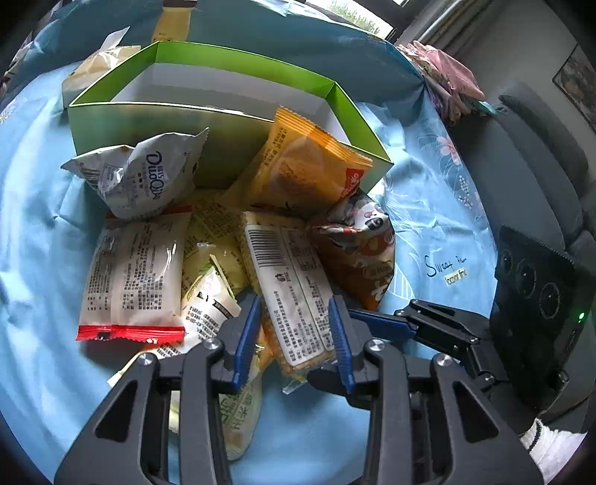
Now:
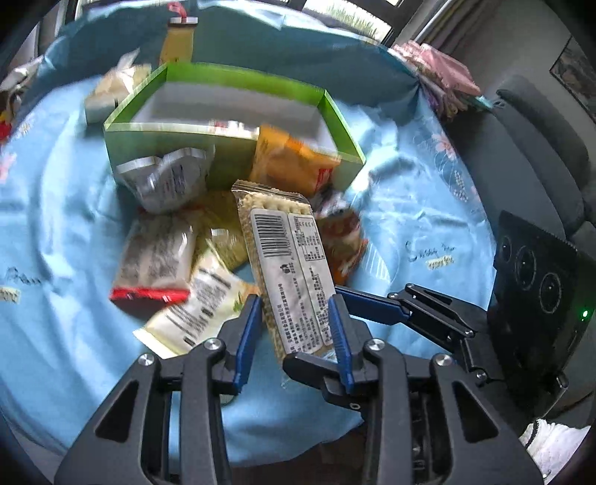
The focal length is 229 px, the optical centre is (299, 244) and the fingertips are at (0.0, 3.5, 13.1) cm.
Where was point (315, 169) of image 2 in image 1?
[342, 170]
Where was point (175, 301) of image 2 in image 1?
[163, 343]
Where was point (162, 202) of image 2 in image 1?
[132, 202]
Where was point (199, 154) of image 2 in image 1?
[186, 138]
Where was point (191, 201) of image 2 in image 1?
[174, 203]
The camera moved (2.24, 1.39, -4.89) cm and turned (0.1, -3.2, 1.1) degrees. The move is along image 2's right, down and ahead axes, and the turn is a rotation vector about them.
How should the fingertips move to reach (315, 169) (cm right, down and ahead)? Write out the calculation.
Same point in image 1: (342, 170)
Lens distortion: small
With the camera's turn undone = (342, 170) rotated by (-0.1, 3.2, -1.1) degrees = (354, 169)
Parallax in x = 354 − 315 = 39 px
Pixels from centre = 354 − 299 = 55 px
Depth = (focal length × move right − pixels from centre × move ahead) ÷ parallax = (229 × 2.24 − 55 × (-4.89)) ÷ 39 = (512.96 − (-268.95)) ÷ 39 = 781.91 ÷ 39 = 20.0 cm
Right of the camera ≈ 1.5 cm
Down from the camera ≈ -6.8 cm
Offset = (right, down, depth) − fingertips = (1.5, -6.8, 20.0) − (0.0, 3.5, 13.1) = (1.5, -10.3, 6.9) cm
Between the fingers? no
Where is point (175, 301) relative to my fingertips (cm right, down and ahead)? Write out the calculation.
Same point in image 1: (163, 343)
Lens distortion: too large to triangulate
Estimated depth ≈ 13.9 cm
Right of the camera ≈ -8.6 cm
Down from the camera ≈ 4.0 cm
Offset = (right, down, depth) − fingertips = (-8.6, 4.0, 13.9) − (0.0, 3.5, 13.1) = (-8.6, 0.5, 0.8) cm
Between the fingers? no
